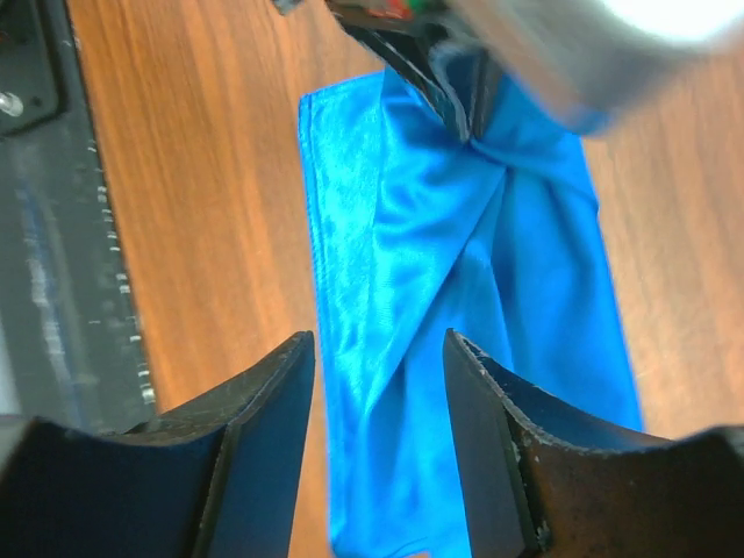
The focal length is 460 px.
Input: Which way, and how far, should the hand shift sideways to be centered on the bright blue satin cloth napkin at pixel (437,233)? Reply in plain English.
Output: The side-to-side move that centers the gripper on the bright blue satin cloth napkin is 27 mm right.
Input: What's the along-axis gap between the gripper tips and the bright blue satin cloth napkin? Reply in plain English.
Output: Projected onto the approach axis, the distance from the fingertips to the bright blue satin cloth napkin comes to 74 mm.
